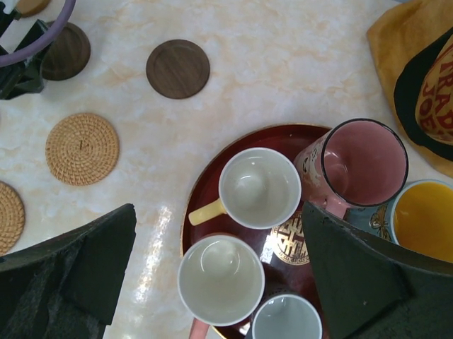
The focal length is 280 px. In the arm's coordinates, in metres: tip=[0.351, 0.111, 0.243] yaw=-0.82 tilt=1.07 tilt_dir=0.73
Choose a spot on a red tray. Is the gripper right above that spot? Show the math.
Red tray: pixel (280, 247)
Spot straight below the gripper: (215, 217)
Error right in the picture ≈ 0.087 m
Error up in the picture ≈ -0.034 m
Picture right, in the arm's axes = (cos(yaw), sin(yaw)) = (cos(-0.82), sin(-0.82)) = (0.682, -0.731)
Picture up, in the arm's axes = (-sin(yaw), cos(yaw)) = (0.731, 0.682)
Move = error right × picture right + error up × picture up = 0.087 × (0.682, -0.731) + (-0.034) × (0.731, 0.682) = (0.034, -0.087) m
New position = tip + move = (0.351, 0.111) + (0.034, -0.087) = (0.385, 0.024) m
Length of the move = √(0.034² + (-0.087)²) = 0.093 m
Lined up (within 0.02 m)? 0.093 ≥ 0.02, so no
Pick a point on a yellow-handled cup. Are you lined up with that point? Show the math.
Yellow-handled cup: pixel (260, 188)
Spot straight below the gripper: (215, 217)
Error right in the picture ≈ 0.056 m
Error up in the picture ≈ 0.039 m
Picture right, in the arm's axes = (cos(yaw), sin(yaw)) = (cos(-0.82), sin(-0.82)) = (0.682, -0.731)
Picture up, in the arm's axes = (-sin(yaw), cos(yaw)) = (0.731, 0.682)
Move = error right × picture right + error up × picture up = 0.056 × (0.682, -0.731) + 0.039 × (0.731, 0.682) = (0.067, -0.014) m
New position = tip + move = (0.351, 0.111) + (0.067, -0.014) = (0.418, 0.097) m
Length of the move = √(0.067² + (-0.014)²) = 0.068 m
Lined up (within 0.02 m)? 0.068 ≥ 0.02, so no
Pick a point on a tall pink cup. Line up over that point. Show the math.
Tall pink cup: pixel (356, 166)
Spot straight below the gripper: (215, 217)
Error right in the picture ≈ 0.172 m
Error up in the picture ≈ 0.064 m
Picture right, in the arm's axes = (cos(yaw), sin(yaw)) = (cos(-0.82), sin(-0.82)) = (0.682, -0.731)
Picture up, in the arm's axes = (-sin(yaw), cos(yaw)) = (0.731, 0.682)
Move = error right × picture right + error up × picture up = 0.172 × (0.682, -0.731) + 0.064 × (0.731, 0.682) = (0.164, -0.082) m
New position = tip + move = (0.351, 0.111) + (0.164, -0.082) = (0.515, 0.029) m
Length of the move = √(0.164² + (-0.082)²) = 0.183 m
Lined up before moving (within 0.02 m)? 0.183 ≥ 0.02, so no
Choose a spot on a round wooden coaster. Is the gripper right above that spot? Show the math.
Round wooden coaster: pixel (178, 68)
Spot straight below the gripper: (215, 217)
Error right in the picture ≈ -0.054 m
Error up in the picture ≈ 0.212 m
Picture right, in the arm's axes = (cos(yaw), sin(yaw)) = (cos(-0.82), sin(-0.82)) = (0.682, -0.731)
Picture up, in the arm's axes = (-sin(yaw), cos(yaw)) = (0.731, 0.682)
Move = error right × picture right + error up × picture up = -0.054 × (0.682, -0.731) + 0.212 × (0.731, 0.682) = (0.118, 0.184) m
New position = tip + move = (0.351, 0.111) + (0.118, 0.184) = (0.469, 0.295) m
Length of the move = √(0.118² + 0.184²) = 0.219 m
Lined up (within 0.02 m)? 0.219 ≥ 0.02, so no
